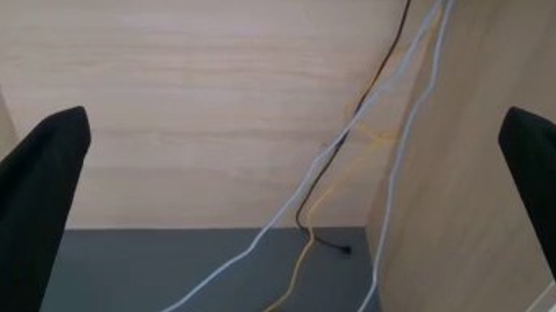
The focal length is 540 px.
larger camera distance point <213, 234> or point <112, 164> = Point <213, 234>
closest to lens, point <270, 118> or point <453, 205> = Point <453, 205>
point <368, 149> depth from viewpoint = 108.4 cm
